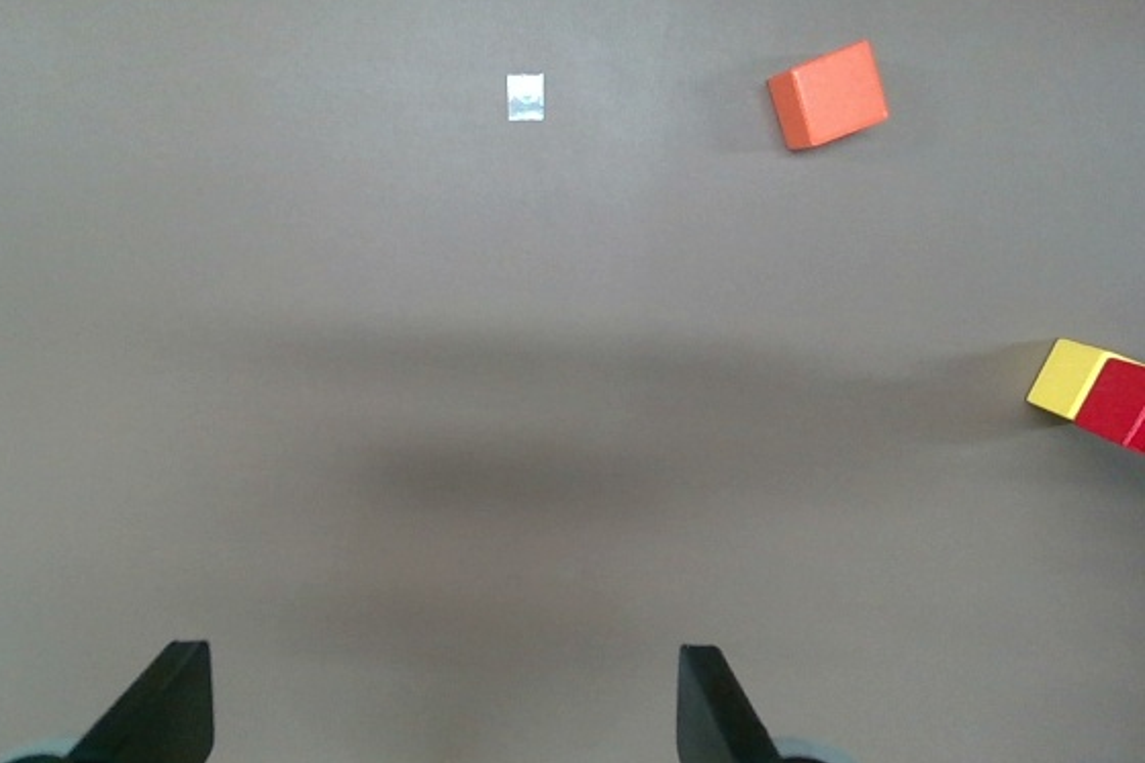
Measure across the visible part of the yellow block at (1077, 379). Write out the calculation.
Physical span ≈ 4.9 cm
Edge pixels: (1060, 415), (1093, 349)
Span in the image = √((1093 - 1060)² + (415 - 349)²) = 74 px
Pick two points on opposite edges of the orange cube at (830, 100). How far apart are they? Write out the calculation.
Physical span ≈ 5.0 cm
Edge pixels: (815, 59), (843, 136)
Span in the image = √((843 - 815)² + (136 - 59)²) = 82 px
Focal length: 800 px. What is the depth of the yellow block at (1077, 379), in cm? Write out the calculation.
Distance from the camera = focal length · physical span / span in the image = 800 · 4.9 / 74 = 53.0 cm
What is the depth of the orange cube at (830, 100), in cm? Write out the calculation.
Distance from the camera = focal length · physical span / span in the image = 800 · 5.0 / 82 = 48.8 cm
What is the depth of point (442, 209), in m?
0.550
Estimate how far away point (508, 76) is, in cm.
53.0
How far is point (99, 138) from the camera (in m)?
0.547
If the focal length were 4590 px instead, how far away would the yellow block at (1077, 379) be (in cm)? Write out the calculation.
Distance from the camera = focal length · physical span / span in the image = 4590 · 4.9 / 74 = 303.9 cm
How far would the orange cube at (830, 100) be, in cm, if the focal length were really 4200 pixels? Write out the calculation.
Distance from the camera = focal length · physical span / span in the image = 4200 · 5.0 / 82 = 256.1 cm
